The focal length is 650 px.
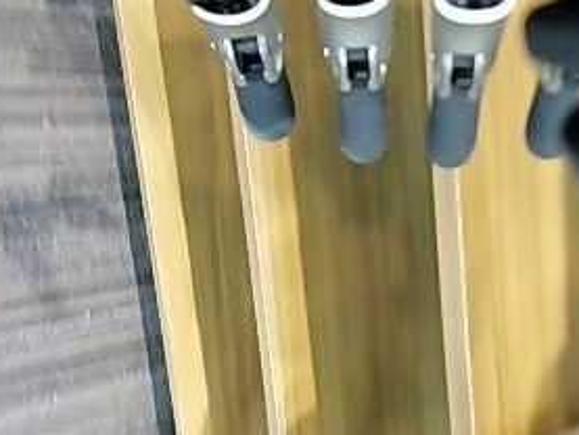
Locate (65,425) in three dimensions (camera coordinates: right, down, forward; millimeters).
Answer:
(-196, 191, 653)

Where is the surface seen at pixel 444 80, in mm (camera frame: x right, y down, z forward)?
(35, -31, 147)

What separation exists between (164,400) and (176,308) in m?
0.139

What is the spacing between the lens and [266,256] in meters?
0.426

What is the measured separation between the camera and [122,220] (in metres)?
0.673

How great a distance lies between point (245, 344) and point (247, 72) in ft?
1.607

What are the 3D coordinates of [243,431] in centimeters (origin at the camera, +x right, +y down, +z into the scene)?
(-4.1, 20.0, 62.4)

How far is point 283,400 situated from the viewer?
1.418ft

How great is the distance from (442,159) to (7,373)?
554 mm

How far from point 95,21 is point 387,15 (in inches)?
22.08

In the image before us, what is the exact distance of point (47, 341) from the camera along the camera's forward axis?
25.36 inches

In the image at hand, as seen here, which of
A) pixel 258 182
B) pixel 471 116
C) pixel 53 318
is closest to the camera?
pixel 471 116

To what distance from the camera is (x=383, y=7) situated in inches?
5.47

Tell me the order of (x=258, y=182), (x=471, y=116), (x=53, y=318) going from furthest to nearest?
(x=53, y=318) → (x=258, y=182) → (x=471, y=116)

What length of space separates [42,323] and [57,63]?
0.743 feet

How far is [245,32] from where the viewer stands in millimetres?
140

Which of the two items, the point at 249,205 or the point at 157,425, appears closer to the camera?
the point at 249,205

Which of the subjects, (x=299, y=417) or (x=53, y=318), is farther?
(x=53, y=318)

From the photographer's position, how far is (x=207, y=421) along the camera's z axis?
61.4 cm

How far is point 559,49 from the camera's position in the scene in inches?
2.50

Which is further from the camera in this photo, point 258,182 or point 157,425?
point 157,425

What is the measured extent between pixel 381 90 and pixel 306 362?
30.0 cm

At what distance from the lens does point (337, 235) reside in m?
0.444
